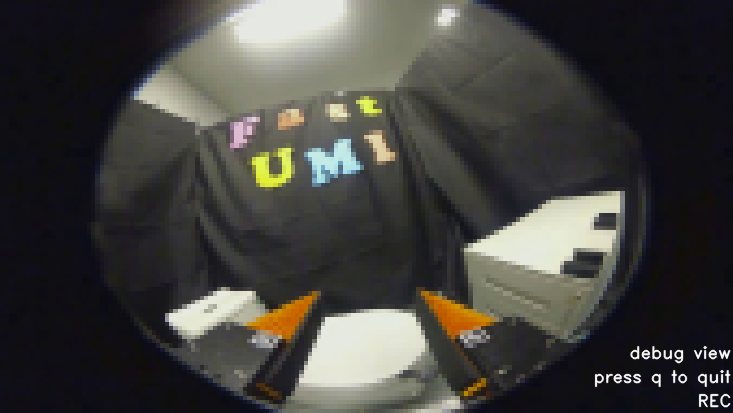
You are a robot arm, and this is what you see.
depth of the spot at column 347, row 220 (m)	1.22
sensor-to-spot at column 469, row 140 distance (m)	0.97
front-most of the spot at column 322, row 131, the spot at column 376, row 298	spot at column 376, row 298
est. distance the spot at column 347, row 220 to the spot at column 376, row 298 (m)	0.63
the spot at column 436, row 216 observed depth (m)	1.27
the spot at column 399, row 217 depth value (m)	1.29
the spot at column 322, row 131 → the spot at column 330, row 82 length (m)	1.33
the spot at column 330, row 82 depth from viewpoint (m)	1.83
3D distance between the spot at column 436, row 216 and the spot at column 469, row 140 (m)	0.64
